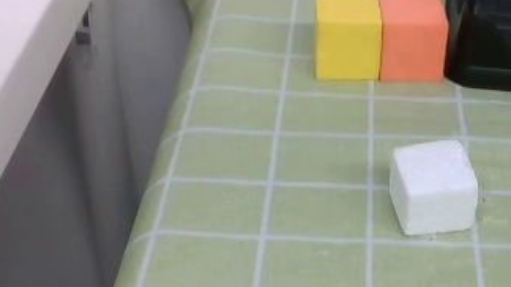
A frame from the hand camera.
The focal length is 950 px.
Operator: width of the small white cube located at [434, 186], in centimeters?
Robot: 4.2 cm, roughly.
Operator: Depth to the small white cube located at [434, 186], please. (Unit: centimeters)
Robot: I'd estimate 43.6 cm.
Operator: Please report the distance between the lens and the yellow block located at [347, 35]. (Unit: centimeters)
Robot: Approximately 53.2 cm.
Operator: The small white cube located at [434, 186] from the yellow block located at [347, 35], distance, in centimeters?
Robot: They're about 13.9 cm apart.
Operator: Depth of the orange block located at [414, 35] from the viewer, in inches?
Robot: Looks like 21.1 in.
